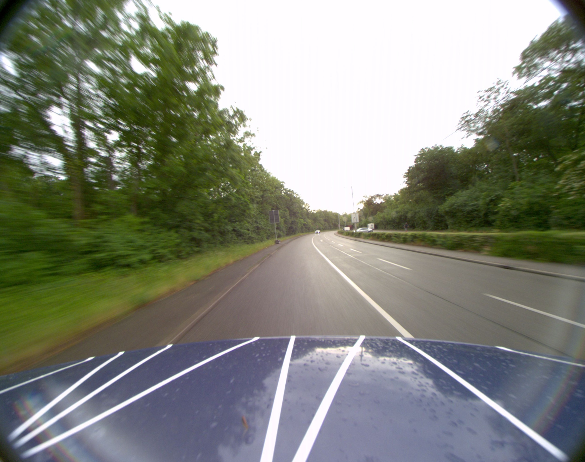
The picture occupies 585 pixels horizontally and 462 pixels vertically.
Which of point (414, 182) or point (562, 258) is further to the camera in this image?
point (414, 182)

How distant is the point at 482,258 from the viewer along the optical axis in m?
9.25

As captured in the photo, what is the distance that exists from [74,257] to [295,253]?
1114 cm

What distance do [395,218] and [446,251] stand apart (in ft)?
175

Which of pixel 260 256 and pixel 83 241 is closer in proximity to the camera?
pixel 83 241

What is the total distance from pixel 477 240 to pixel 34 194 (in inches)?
818

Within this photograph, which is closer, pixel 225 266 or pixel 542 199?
pixel 225 266

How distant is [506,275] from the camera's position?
6740 mm

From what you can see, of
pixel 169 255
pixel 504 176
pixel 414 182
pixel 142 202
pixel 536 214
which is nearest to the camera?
pixel 169 255

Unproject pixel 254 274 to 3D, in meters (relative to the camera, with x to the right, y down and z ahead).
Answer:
(-1.58, 1.65, 8.19)

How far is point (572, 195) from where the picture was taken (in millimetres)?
16248

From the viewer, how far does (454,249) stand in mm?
11615

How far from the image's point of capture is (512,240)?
836 centimetres

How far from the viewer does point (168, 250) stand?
9.28 metres

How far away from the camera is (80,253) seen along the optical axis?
260 inches

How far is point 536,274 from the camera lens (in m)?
6.34

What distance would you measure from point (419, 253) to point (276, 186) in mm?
40089

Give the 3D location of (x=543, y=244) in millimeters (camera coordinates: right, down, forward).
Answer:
(8835, 387, 7255)

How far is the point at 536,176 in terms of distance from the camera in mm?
21054

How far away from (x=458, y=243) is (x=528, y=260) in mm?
3636

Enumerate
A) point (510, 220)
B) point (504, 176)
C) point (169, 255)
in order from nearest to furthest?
point (169, 255) < point (510, 220) < point (504, 176)

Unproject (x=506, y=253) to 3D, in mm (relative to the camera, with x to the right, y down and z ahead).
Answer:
(8852, 856, 8528)

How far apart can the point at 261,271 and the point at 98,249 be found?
18.5ft
